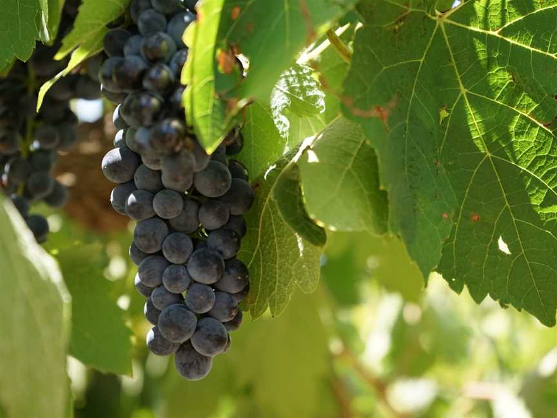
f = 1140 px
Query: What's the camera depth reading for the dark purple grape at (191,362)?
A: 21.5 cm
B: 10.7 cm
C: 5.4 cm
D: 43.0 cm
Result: D: 43.0 cm
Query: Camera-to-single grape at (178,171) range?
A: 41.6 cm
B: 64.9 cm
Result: A: 41.6 cm
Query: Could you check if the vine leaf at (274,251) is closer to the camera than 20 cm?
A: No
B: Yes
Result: A: No
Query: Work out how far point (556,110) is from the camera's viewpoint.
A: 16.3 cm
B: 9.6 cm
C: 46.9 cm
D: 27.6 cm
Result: C: 46.9 cm
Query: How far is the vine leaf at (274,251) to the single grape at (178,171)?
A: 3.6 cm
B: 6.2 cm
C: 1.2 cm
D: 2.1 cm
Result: B: 6.2 cm
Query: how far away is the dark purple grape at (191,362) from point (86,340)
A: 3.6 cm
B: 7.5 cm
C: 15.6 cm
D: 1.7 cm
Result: C: 15.6 cm
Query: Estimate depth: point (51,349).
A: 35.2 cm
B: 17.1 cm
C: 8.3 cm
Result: A: 35.2 cm
